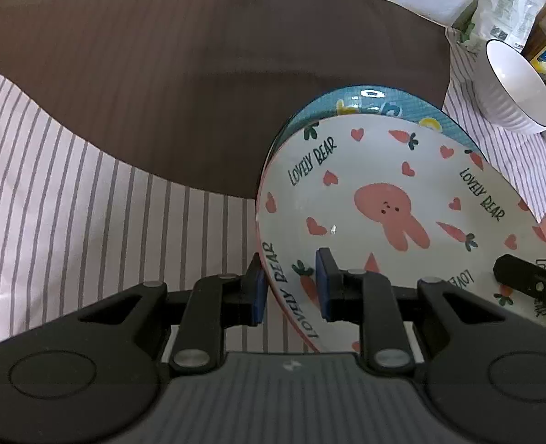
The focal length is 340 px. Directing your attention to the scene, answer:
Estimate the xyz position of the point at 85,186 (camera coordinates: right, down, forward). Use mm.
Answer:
(-123, -20, 198)

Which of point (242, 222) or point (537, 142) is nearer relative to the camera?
point (242, 222)

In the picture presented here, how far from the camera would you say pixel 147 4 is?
0.25m

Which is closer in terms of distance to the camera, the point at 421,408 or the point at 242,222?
the point at 421,408

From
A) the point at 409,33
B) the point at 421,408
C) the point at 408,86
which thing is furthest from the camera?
the point at 409,33

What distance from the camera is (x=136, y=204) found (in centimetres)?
20.4

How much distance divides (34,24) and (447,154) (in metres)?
0.38

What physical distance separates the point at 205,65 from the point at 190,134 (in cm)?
6.6

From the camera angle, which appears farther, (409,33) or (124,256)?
(409,33)

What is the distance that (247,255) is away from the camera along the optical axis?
8.34 inches

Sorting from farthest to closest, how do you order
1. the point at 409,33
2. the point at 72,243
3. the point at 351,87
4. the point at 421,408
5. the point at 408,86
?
the point at 409,33, the point at 408,86, the point at 351,87, the point at 72,243, the point at 421,408

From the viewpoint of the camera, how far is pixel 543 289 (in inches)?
5.84

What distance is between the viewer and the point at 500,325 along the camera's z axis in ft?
0.21

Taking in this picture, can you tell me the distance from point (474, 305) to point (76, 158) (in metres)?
0.23

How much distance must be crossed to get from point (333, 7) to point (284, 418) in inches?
14.78

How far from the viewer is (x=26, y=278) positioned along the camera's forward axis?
0.17m

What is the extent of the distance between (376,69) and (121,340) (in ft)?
1.03

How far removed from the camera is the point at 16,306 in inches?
6.46

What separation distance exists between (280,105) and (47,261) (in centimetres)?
20.2

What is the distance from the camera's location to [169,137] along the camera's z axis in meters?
0.22

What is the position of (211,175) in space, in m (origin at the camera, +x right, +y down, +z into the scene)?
(-0.041, -0.030, 0.222)

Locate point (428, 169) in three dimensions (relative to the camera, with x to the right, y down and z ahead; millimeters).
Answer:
(110, -36, 222)

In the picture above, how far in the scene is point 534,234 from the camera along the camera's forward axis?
179 millimetres
